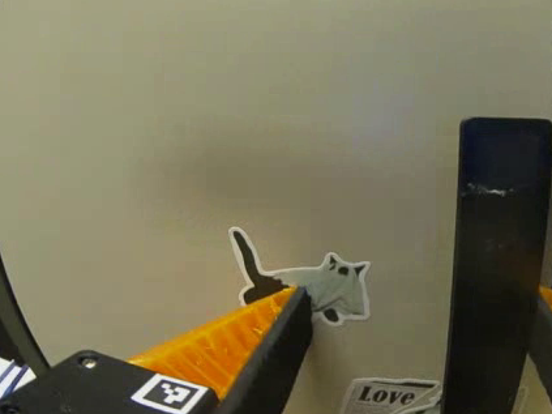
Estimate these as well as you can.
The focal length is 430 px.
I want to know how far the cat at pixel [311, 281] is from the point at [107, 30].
4.7 inches
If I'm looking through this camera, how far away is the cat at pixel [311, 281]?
5.6 inches
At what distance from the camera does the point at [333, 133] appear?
5.1 inches
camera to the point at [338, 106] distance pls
5.0 inches
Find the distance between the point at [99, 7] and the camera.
4.9 inches
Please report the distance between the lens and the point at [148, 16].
4.9 inches
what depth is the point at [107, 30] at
5.0 inches
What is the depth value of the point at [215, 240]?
5.6 inches
